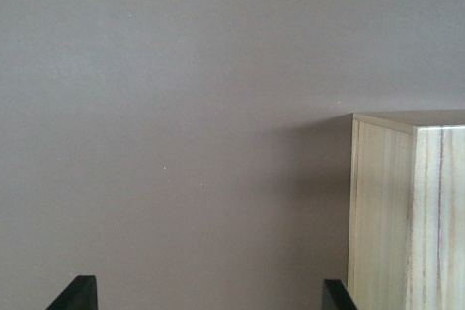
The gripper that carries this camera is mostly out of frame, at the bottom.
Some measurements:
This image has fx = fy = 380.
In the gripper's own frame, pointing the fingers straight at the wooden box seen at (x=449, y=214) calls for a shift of 25.3 cm right and 2.6 cm down.
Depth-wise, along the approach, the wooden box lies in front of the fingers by 26.4 cm.
